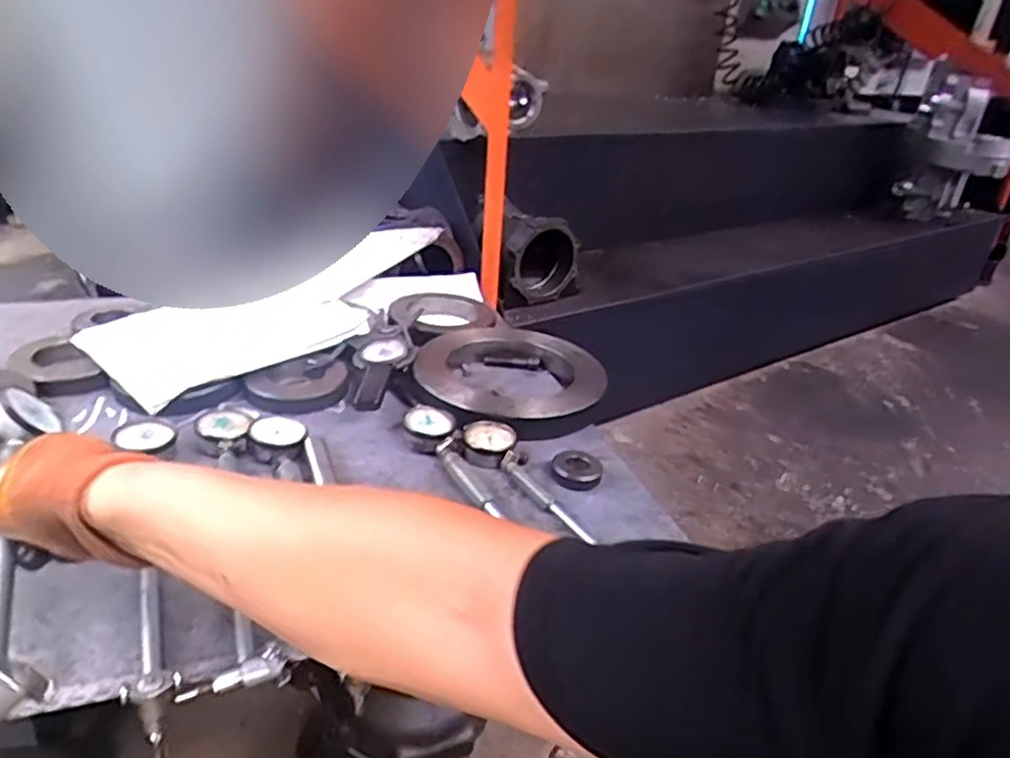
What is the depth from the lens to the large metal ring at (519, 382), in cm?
85.4
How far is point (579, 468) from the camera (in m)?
0.705
